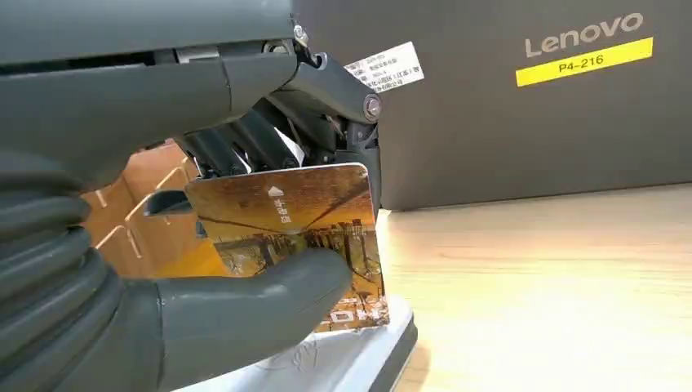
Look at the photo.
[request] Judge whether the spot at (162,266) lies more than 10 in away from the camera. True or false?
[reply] False
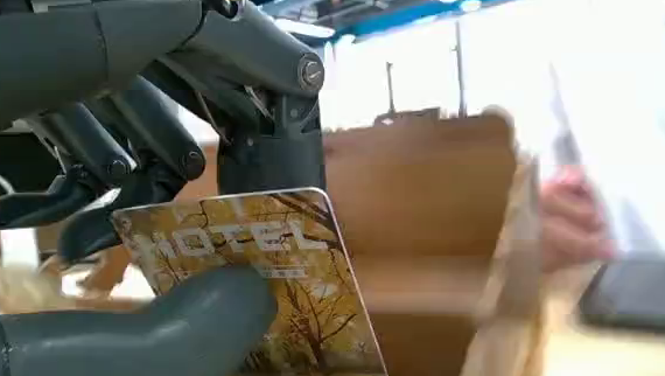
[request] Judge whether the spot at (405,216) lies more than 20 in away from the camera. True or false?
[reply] False
